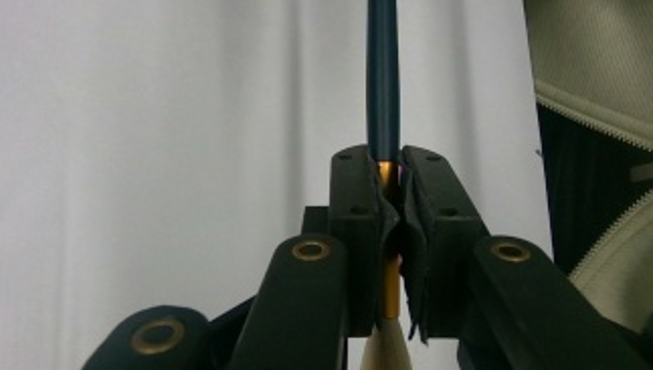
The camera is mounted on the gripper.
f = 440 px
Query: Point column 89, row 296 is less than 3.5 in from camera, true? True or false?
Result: false
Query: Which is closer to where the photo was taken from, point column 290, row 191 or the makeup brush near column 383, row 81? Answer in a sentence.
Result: The makeup brush near column 383, row 81 is in front.
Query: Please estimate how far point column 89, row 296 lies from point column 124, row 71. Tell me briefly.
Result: approx 4.2 in
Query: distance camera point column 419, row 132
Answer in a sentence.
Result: It's 8.2 in away.
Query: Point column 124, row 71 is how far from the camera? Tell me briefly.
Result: 8.6 in or so.
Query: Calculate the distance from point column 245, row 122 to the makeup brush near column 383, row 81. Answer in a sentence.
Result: The distance is about 5.0 in.
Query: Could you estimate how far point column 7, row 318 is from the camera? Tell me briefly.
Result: Roughly 7.8 in.
